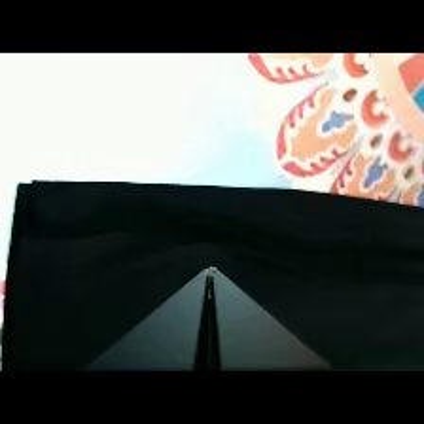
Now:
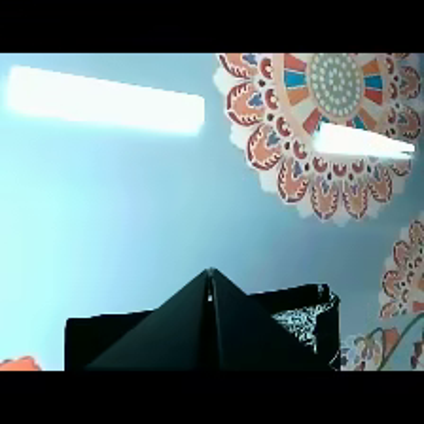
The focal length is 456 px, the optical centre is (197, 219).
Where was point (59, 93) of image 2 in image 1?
out of view
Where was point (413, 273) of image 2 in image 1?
out of view
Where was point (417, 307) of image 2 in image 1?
out of view
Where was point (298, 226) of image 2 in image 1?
out of view
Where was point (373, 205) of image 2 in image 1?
out of view
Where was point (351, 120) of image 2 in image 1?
out of view
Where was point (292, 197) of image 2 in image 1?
out of view
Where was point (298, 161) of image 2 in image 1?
out of view
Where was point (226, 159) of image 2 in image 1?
out of view
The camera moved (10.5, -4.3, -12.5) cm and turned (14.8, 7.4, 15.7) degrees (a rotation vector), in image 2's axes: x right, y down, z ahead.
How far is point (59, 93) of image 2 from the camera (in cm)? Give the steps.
Same point in image 1: out of view, so can't triangulate
Depth: about 39.4 cm
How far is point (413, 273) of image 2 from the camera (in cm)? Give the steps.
Same point in image 1: out of view, so can't triangulate
Depth: about 64.5 cm
